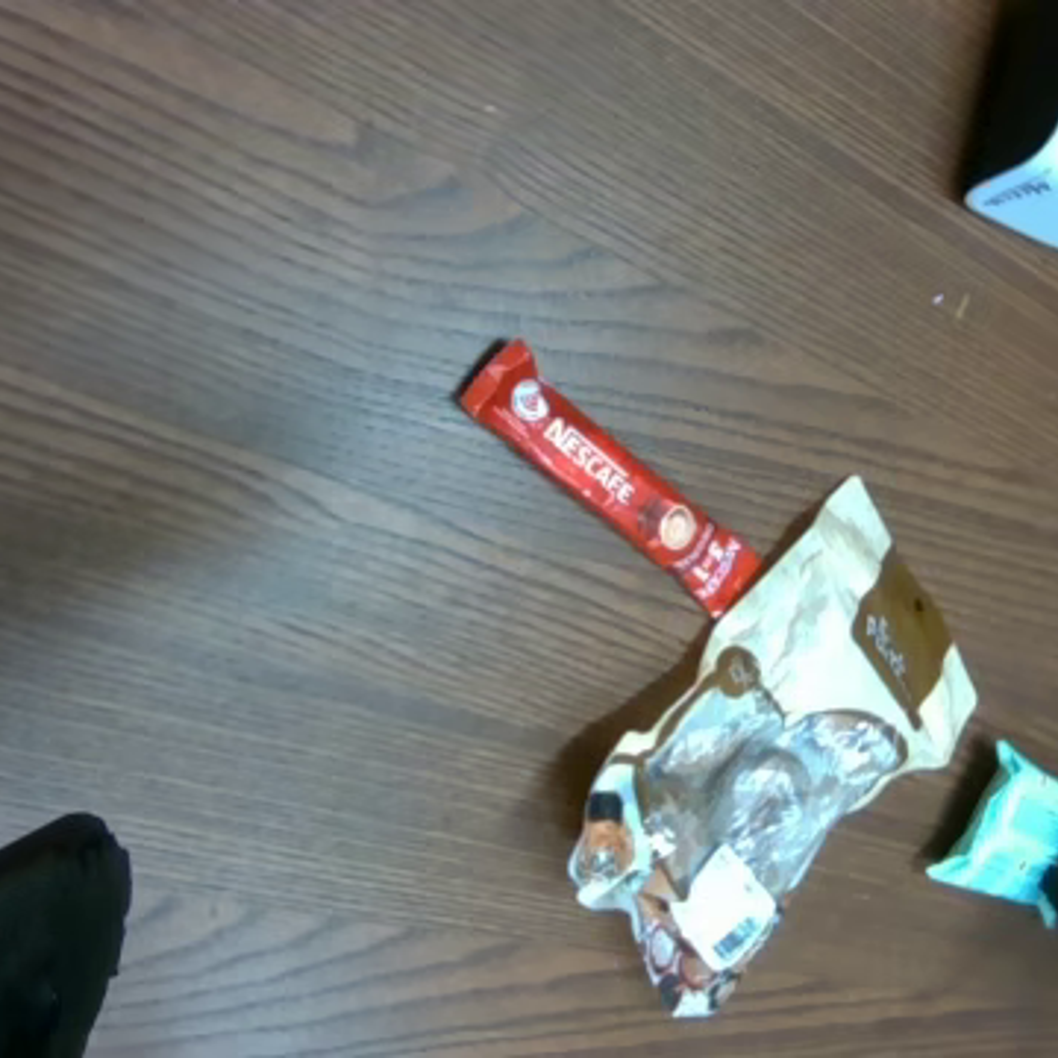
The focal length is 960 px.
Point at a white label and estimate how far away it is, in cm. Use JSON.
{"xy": [727, 909], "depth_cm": 41.8}
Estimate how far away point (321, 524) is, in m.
0.349
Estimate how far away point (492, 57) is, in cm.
35.4
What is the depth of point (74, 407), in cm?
31.0
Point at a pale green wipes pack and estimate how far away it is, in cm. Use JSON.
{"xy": [1041, 824], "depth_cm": 51.5}
